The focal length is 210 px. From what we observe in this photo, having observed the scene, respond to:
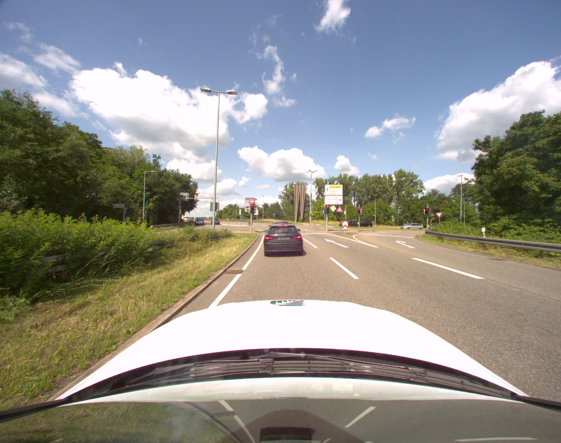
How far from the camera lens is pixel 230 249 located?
32.9 feet

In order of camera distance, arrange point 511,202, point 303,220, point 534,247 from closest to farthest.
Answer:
point 534,247 → point 511,202 → point 303,220

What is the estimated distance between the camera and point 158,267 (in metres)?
5.65

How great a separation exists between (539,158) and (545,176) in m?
3.28

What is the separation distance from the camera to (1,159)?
12.7 m

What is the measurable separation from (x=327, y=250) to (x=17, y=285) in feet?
31.4

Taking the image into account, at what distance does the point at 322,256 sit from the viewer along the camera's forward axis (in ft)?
28.5

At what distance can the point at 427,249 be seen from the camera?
11.3 meters

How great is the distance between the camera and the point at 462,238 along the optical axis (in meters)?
12.2

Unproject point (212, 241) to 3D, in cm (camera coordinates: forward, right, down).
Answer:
(1194, -408, 117)

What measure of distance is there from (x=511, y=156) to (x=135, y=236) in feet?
91.8

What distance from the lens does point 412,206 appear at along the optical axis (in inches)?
3082

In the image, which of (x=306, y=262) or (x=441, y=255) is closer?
(x=306, y=262)

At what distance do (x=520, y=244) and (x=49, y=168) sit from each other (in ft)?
102

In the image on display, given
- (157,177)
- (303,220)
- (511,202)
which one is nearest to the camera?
(511,202)

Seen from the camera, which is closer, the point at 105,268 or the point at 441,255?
the point at 105,268

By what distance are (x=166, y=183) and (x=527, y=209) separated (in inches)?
1728

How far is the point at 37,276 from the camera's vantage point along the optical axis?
10.6ft

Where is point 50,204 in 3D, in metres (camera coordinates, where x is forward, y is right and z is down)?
(16.42, -18.28, -1.19)

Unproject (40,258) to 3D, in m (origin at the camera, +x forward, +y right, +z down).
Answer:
(3.36, -3.90, 0.61)

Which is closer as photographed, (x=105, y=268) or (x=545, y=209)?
(x=105, y=268)

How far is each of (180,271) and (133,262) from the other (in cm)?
112

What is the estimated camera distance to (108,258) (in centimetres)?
453
